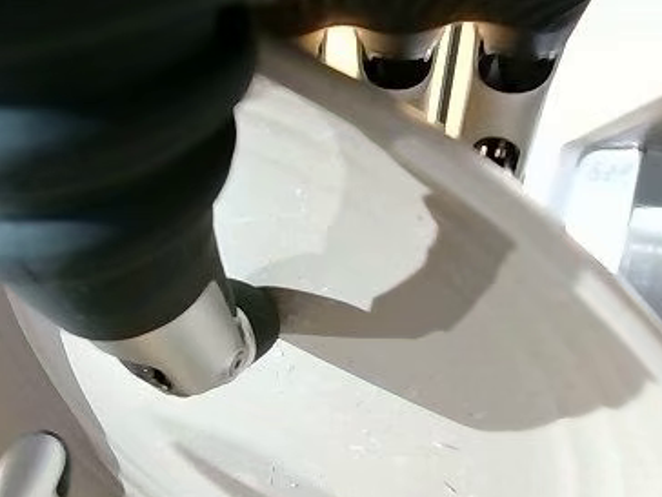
1. which one closer to camera, the point at column 157, row 328 or the point at column 602, row 468?
point at column 157, row 328
2. which one closer to camera, the point at column 530, row 75 or the point at column 62, row 483?
point at column 530, row 75
3. which one closer to camera, the point at column 246, row 319 or the point at column 302, row 70?
point at column 302, row 70
